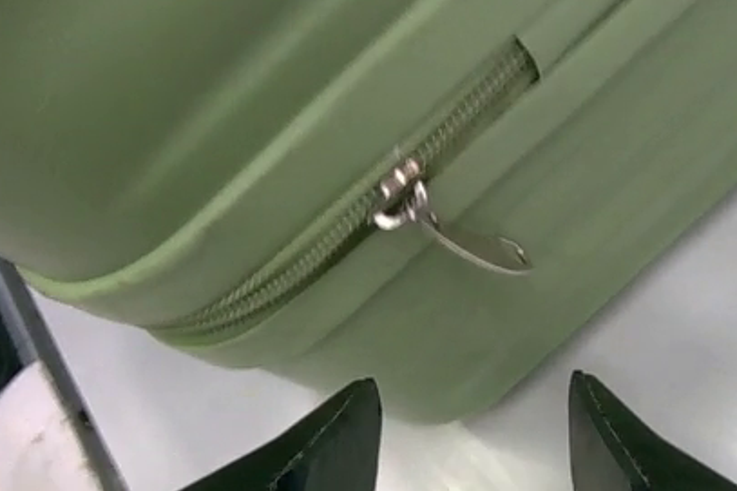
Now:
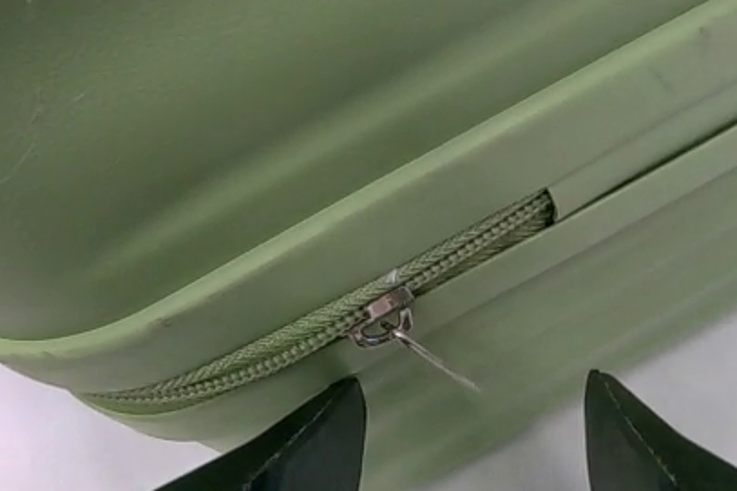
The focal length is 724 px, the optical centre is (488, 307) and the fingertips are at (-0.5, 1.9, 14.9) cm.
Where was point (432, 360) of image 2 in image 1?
[464, 254]
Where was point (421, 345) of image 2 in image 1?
[448, 237]
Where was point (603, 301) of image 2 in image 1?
[627, 170]
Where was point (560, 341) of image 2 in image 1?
[591, 218]
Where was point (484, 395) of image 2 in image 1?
[530, 291]
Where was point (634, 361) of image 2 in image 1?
[679, 233]
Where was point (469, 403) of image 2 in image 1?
[517, 304]
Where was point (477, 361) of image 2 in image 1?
[510, 251]
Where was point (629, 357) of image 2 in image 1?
[671, 230]
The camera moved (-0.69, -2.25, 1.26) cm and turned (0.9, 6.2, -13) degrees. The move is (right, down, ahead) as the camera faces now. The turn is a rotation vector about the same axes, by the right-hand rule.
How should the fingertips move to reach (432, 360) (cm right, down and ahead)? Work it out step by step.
In image 1: (464, 254)
Lens distortion: small
Corrected for the turn = (464, 254) rotated by (-0.9, -6.2, 13) degrees = (397, 252)
Shift in y = 252 - 360 = -108 px
Pixels from centre = 252 - 307 = -55 px
Depth = (focal length * move down - pixels from centre * move ahead) / shift = (724 * (-2.25) - (-55) * 1.26) / (-108) = (-1629 - (-69.3)) / (-108) = -1559.7 / (-108) = 14.4 cm
Right of the camera = (x - centre x) * depth / focal length = (432 - 488) * 14.4 / 724 = -1.1 cm
Down from the camera = (y - centre y) * depth / focal length = (360 - 307) * 14.4 / 724 = 1.1 cm
Offset = (right, down, depth) - fingertips = (-1.1, 1.1, 14.4) - (-0.5, 1.9, 14.9) = (-0.6, -0.8, -0.5) cm
Between the fingers? yes
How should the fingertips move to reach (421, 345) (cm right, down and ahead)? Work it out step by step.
In image 1: (448, 237)
Lens distortion: small
Corrected for the turn = (448, 237) rotated by (-0.9, -6.2, 13) degrees = (385, 232)
Shift in y = 232 - 345 = -113 px
Pixels from centre = 232 - 307 = -75 px
Depth = (focal length * move down - pixels from centre * move ahead) / shift = (724 * (-2.25) - (-75) * 1.26) / (-113) = (-1629 - (-94.5)) / (-113) = -1534.5 / (-113) = 13.6 cm
Right of the camera = (x - centre x) * depth / focal length = (421 - 488) * 13.6 / 724 = -1.3 cm
Down from the camera = (y - centre y) * depth / focal length = (345 - 307) * 13.6 / 724 = 0.7 cm
Offset = (right, down, depth) - fingertips = (-1.3, 0.7, 13.6) - (-0.5, 1.9, 14.9) = (-0.8, -1.2, -1.3) cm
Between the fingers? maybe
